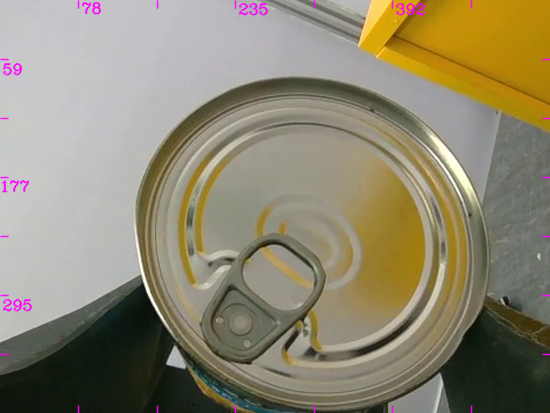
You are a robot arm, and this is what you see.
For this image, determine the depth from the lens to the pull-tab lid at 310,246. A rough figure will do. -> about 11 centimeters
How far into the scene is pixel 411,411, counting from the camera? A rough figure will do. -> about 71 centimeters
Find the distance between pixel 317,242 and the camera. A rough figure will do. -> about 11 centimeters
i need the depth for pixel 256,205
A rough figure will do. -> about 11 centimeters
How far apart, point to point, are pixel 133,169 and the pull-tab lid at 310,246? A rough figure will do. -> about 64 centimeters
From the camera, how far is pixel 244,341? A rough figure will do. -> about 10 centimeters
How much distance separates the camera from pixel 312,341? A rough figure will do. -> about 10 centimeters
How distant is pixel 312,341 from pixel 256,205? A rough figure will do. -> about 4 centimeters
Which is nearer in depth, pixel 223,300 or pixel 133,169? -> pixel 223,300
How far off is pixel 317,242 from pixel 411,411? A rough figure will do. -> about 71 centimeters
